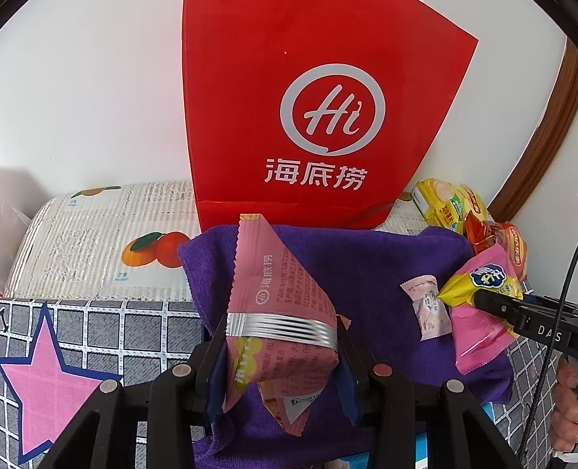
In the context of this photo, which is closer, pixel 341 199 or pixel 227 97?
pixel 227 97

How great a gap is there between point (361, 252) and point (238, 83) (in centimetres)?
20.3

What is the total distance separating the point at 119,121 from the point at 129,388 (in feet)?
1.012

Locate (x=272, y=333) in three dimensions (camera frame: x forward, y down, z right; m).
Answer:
(0.081, 0.034, -0.005)

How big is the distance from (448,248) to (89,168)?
0.509m

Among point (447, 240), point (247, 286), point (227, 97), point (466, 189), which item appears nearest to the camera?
point (247, 286)

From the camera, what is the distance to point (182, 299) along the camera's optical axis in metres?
0.218

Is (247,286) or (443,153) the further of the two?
(443,153)

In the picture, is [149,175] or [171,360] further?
[149,175]

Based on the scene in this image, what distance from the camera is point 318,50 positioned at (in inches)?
5.36

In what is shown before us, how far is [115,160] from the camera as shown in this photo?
277 mm

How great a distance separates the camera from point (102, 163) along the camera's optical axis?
27.2 centimetres

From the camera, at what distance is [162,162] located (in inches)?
11.90

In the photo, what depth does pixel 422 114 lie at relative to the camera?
182mm

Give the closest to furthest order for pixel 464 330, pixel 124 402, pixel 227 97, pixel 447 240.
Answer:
pixel 124 402, pixel 227 97, pixel 464 330, pixel 447 240

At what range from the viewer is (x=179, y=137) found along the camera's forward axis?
0.926 ft

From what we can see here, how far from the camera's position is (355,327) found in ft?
0.744

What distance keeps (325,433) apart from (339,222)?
0.215 m

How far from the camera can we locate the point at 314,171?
22.5cm

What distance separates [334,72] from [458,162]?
382 millimetres

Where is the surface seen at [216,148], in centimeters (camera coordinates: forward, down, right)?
(19.2, -7.2, -5.8)

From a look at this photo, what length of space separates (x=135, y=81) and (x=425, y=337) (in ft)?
1.417

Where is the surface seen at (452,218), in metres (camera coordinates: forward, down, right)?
(0.317, -0.030, 0.241)
